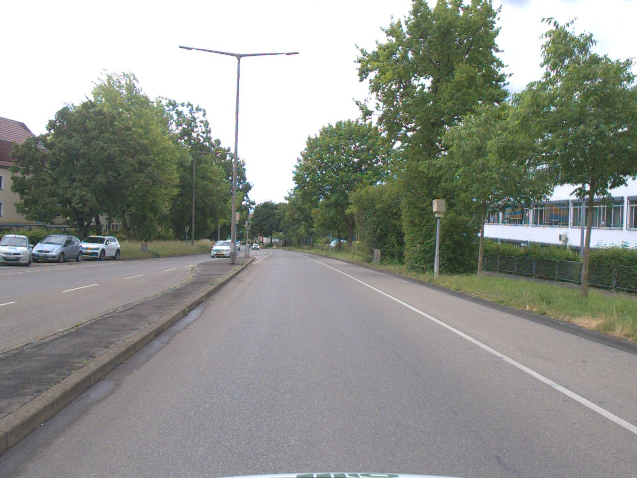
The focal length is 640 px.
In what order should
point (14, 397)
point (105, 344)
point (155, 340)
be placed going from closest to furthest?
point (14, 397), point (105, 344), point (155, 340)

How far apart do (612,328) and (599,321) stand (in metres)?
0.49

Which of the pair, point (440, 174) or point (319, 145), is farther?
point (319, 145)

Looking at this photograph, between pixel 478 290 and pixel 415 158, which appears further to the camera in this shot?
pixel 415 158

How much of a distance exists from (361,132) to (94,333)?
192ft

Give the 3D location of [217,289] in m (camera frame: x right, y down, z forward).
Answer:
(-2.95, 1.41, 18.87)

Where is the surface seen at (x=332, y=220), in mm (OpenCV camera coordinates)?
(1727, -2110, 77454)

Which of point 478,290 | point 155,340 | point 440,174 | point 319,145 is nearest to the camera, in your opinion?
point 155,340

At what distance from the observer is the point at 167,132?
63.4 meters

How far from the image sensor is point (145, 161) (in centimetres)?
4968

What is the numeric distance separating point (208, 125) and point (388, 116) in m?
48.5

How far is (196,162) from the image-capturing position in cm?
7699

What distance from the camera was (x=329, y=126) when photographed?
7246 cm

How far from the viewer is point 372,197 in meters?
41.1

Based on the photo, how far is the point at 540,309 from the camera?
1317 centimetres

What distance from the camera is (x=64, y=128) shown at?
46560 mm

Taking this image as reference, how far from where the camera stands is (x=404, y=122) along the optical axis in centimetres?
3458

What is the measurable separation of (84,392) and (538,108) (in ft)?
38.0

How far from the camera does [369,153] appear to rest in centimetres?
6566

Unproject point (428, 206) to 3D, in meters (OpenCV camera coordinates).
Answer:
(4.84, -1.36, 28.34)

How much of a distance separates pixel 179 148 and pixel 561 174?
189 ft

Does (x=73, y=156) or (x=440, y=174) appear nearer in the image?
(x=440, y=174)

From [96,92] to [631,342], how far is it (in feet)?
204
